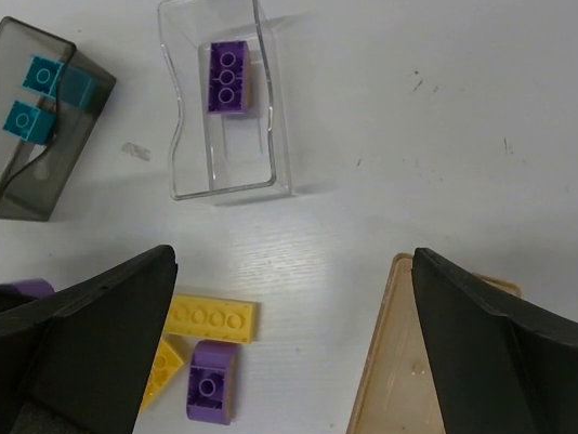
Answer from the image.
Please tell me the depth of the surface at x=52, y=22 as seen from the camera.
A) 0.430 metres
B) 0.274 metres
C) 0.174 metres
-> A)
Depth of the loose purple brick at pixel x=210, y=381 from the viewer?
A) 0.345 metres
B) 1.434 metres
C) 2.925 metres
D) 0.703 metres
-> A)
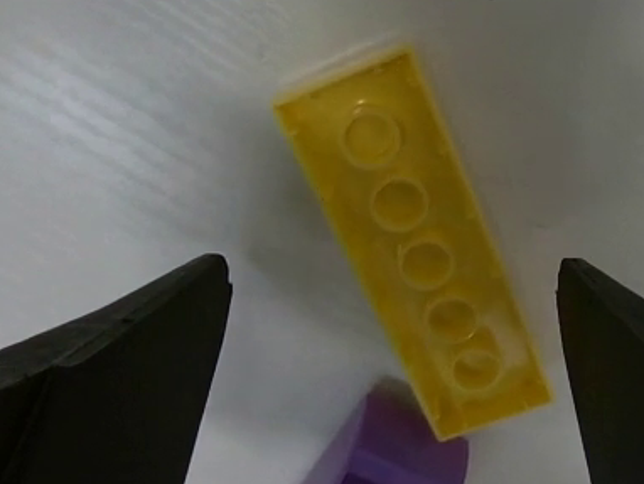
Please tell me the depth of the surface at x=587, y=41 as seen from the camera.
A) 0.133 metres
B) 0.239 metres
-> A)
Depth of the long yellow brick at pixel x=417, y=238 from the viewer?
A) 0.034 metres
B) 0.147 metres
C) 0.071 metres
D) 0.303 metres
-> B)
